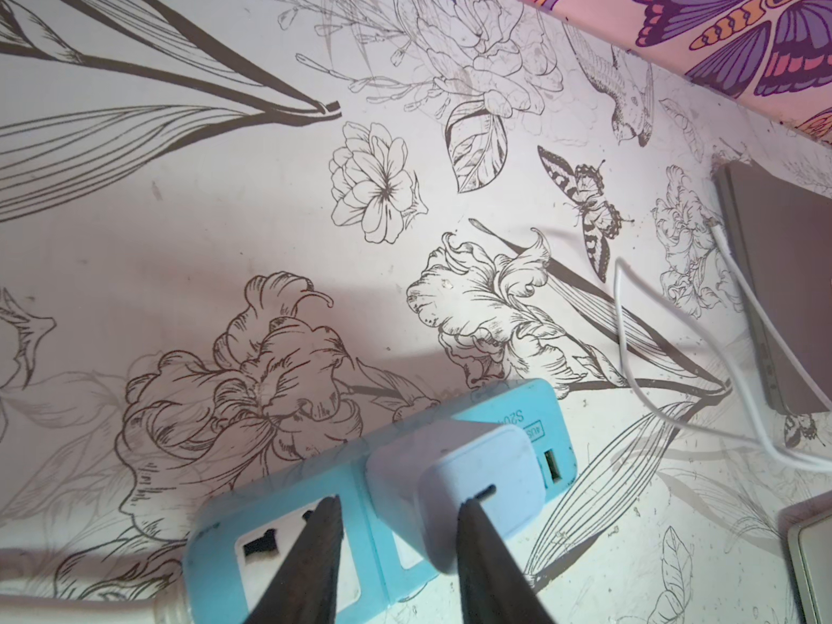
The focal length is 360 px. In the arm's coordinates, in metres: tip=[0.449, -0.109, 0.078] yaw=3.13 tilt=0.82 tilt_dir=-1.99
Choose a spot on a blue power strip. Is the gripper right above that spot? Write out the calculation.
Blue power strip: pixel (383, 572)
Spot straight below the gripper: (394, 515)
Offset right in the image: about 0.010 m (as if seen from straight overhead; perspective puts the point's pixel left of the landing spot)
Offset up in the image: about -0.025 m
Image right, in the arm's axes = (cos(yaw), sin(yaw)) = (cos(3.13), sin(3.13)) = (-1.000, 0.012)
Image up, in the arm's axes = (-sin(yaw), cos(yaw)) = (-0.012, -1.000)
Move = offset right * image right + offset up * image up = 0.010 * (-1.000, 0.012) + (-0.025) * (-0.012, -1.000) = (-0.010, 0.025) m
New position = tip + move = (0.449, -0.109) + (-0.010, 0.025) = (0.439, -0.084) m
Distance to move = sqrt((-0.010)^2 + 0.025^2) = 0.027 m
Lined up (within 0.02 m)? 0.027 >= 0.02, so no
